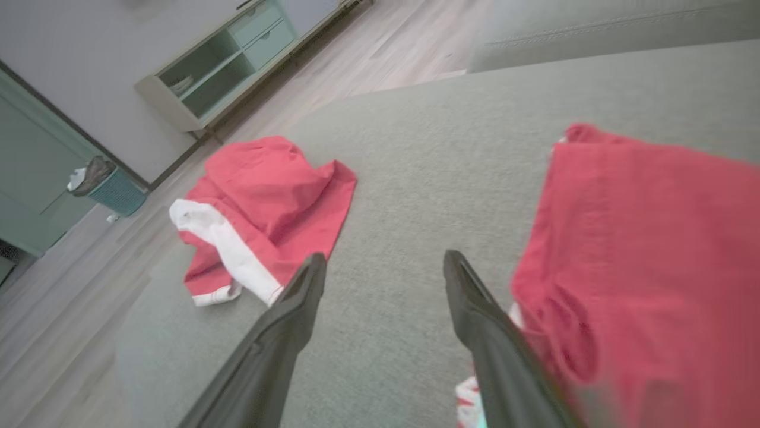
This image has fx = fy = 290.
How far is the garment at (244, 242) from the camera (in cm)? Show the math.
Real size: about 16.1 cm
Edges: (218, 303), (289, 142)
Apparent size = sqrt((289 - 218)^2 + (303 - 142)^2) = 176 px
Distance from the camera = focal length * real size / apparent size = 290 * 16.1 / 176 = 26.5 cm
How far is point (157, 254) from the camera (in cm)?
128.5
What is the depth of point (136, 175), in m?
1.77
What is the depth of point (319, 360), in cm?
17.6
